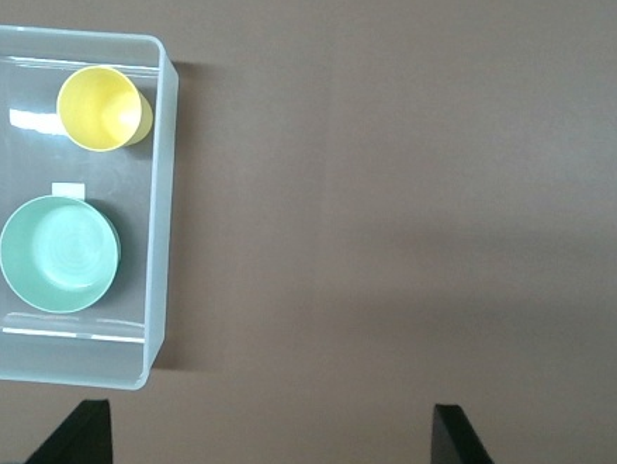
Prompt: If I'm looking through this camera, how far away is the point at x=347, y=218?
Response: 59.3 cm

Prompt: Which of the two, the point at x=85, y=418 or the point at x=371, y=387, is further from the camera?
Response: The point at x=371, y=387

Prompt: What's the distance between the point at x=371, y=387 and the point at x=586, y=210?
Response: 30.8 cm

